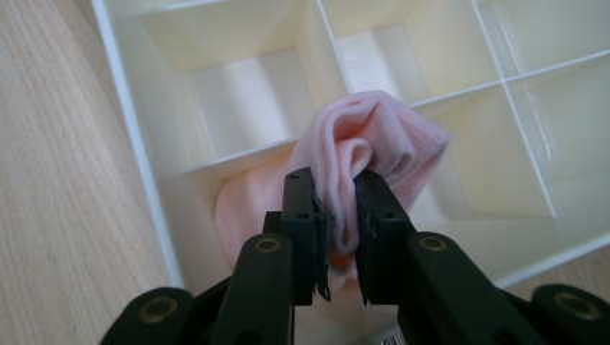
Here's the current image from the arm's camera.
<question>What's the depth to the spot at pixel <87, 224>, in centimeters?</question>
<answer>14.2</answer>
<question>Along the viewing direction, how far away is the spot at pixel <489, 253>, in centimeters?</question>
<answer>10.9</answer>
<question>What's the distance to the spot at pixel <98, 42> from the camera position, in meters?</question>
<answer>0.153</answer>
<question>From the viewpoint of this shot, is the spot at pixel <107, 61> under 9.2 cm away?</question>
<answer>nope</answer>
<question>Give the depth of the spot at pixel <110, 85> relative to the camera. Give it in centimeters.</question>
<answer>15.1</answer>
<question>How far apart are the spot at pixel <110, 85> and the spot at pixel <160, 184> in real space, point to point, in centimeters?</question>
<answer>10.4</answer>
